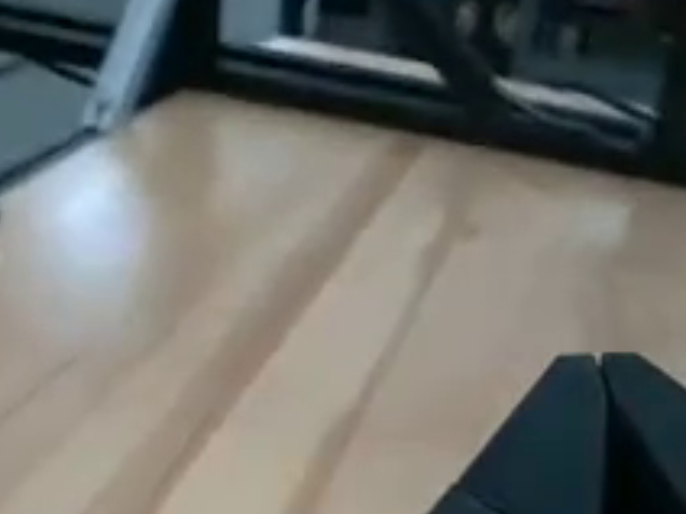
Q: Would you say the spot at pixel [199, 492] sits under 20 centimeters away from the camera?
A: nope
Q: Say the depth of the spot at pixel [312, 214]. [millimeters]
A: roughly 579 millimeters
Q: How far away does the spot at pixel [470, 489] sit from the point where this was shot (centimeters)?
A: roughly 7.4 centimeters
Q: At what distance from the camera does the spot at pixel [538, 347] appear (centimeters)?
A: roughly 46.6 centimeters
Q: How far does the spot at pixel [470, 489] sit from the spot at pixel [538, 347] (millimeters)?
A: roughly 401 millimeters
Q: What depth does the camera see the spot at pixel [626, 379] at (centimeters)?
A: roughly 9.6 centimeters
